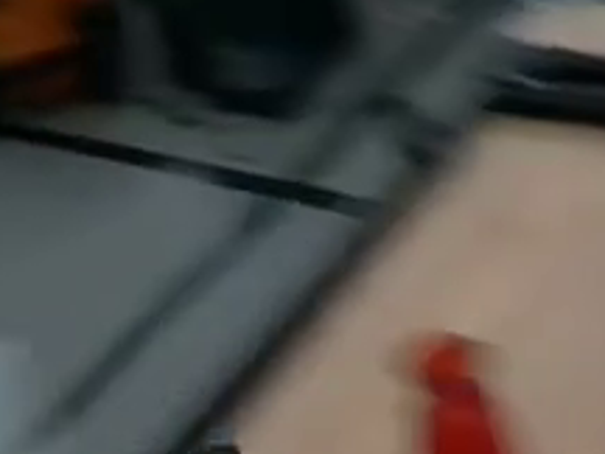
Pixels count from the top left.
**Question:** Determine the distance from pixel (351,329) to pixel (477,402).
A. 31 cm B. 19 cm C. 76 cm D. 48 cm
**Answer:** B. 19 cm

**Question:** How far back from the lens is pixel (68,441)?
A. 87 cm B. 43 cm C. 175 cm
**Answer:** C. 175 cm

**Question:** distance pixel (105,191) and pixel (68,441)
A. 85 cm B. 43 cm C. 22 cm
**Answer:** A. 85 cm

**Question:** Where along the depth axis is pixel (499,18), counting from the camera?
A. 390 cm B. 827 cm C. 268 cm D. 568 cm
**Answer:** C. 268 cm

